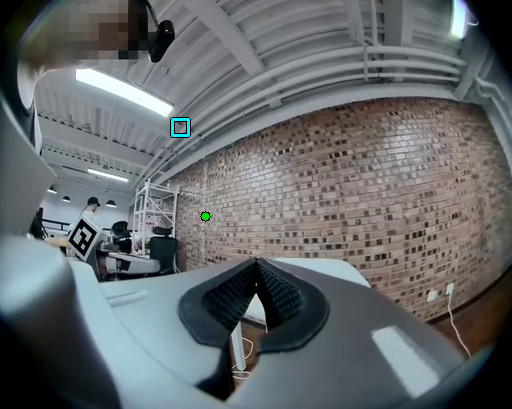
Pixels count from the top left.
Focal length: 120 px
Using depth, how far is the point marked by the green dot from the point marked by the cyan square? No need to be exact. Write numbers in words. One hundred seventy-two centimetres.
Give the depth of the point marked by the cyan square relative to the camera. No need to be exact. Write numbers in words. One hundred eighty-two centimetres.
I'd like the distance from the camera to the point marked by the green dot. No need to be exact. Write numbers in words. One hundred seventy centimetres.
